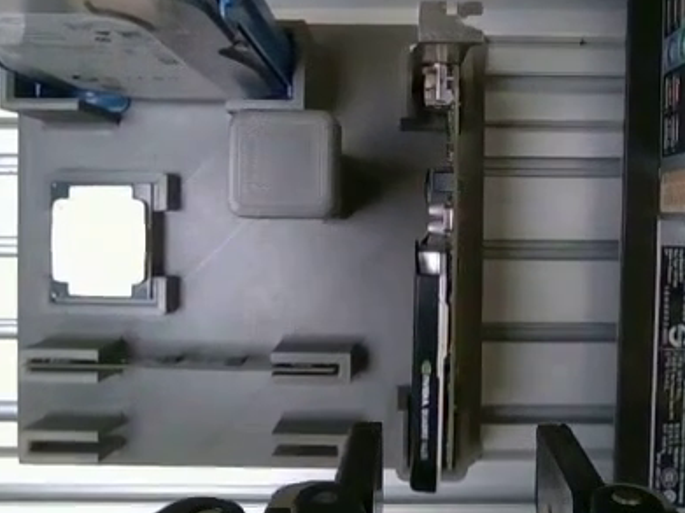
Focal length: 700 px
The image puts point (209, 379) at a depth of 33.3 centimeters.
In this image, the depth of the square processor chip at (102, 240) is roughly 31.9 centimeters.
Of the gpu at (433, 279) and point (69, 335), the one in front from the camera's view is the gpu at (433, 279).
